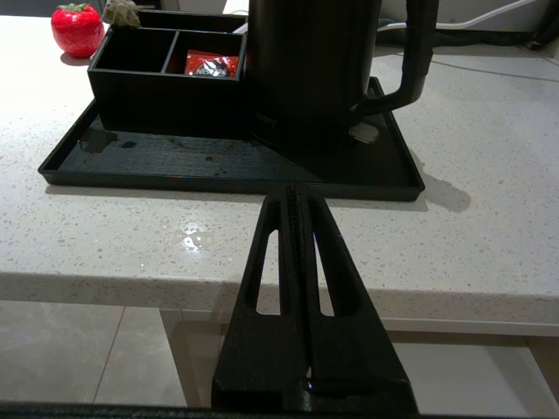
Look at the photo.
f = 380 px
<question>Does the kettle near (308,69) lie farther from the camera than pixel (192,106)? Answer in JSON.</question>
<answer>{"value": false}</answer>
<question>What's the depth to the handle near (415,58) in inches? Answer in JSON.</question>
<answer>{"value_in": 12.2}</answer>
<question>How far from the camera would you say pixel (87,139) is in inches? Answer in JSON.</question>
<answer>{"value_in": 15.5}</answer>
